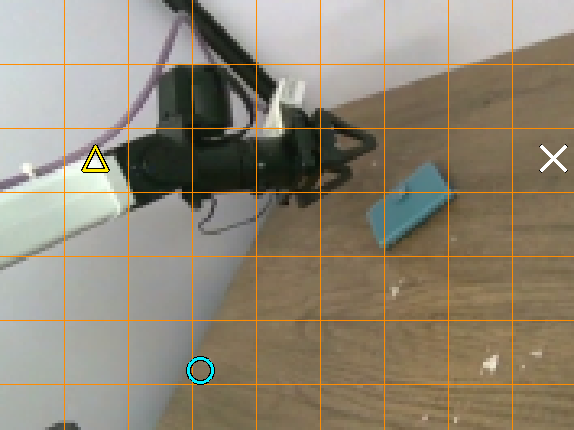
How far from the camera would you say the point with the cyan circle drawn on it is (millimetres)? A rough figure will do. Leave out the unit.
806
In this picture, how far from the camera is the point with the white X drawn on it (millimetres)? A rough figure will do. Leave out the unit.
567
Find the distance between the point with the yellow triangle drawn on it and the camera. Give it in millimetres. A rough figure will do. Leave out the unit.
498
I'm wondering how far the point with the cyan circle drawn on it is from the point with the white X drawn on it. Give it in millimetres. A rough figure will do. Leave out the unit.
546
